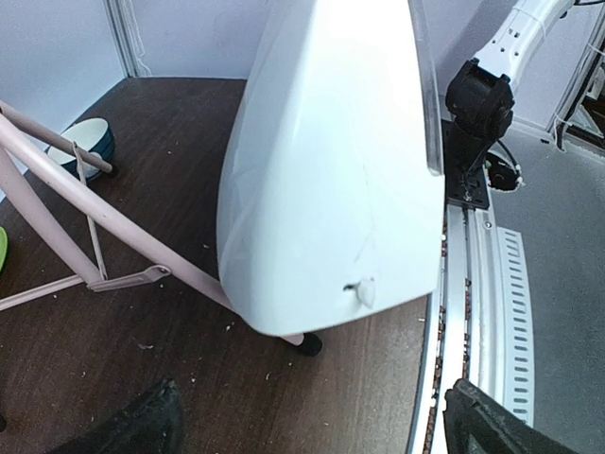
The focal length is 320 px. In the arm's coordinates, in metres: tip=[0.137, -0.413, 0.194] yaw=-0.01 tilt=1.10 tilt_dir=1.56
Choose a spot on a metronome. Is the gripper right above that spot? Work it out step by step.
Metronome: pixel (331, 161)
Where the gripper would land: (311, 432)
Gap right in the picture ≈ 0.005 m
Gap up in the picture ≈ 0.076 m
Picture right, in the arm's axes = (cos(yaw), sin(yaw)) = (cos(-0.01), sin(-0.01)) = (1.000, -0.010)
Picture up, in the arm's axes = (-sin(yaw), cos(yaw)) = (0.010, 1.000)
Move = gap right · picture right + gap up · picture up = 0.005 · (1.000, -0.010) + 0.076 · (0.010, 1.000) = (0.006, 0.076) m
Goal = tip + move = (0.137, -0.413) + (0.006, 0.076) = (0.143, -0.337) m
Distance to move = √(0.006² + 0.076²) = 0.076 m
Lined up (within 0.02 m)? 0.076 ≥ 0.02, so no
